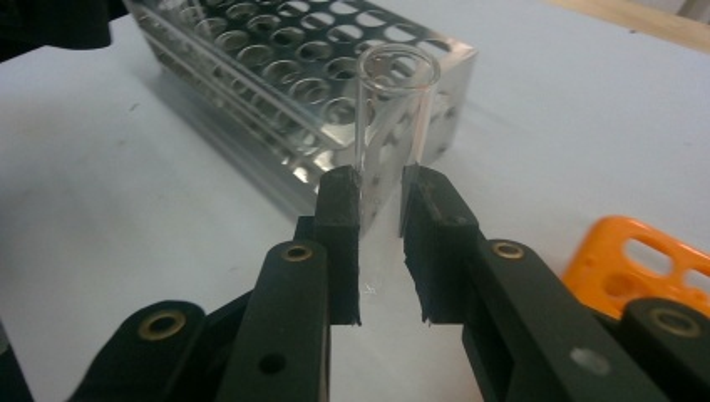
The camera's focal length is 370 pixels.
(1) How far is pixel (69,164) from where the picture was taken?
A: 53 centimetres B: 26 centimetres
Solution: B
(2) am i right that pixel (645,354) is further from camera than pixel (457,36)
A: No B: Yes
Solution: A
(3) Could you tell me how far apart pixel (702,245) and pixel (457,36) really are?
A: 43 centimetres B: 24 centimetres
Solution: B
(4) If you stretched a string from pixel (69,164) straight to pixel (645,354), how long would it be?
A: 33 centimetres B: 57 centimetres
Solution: A
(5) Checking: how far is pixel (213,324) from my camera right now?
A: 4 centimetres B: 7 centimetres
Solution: B
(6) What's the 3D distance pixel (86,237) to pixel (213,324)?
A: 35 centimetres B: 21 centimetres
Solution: B
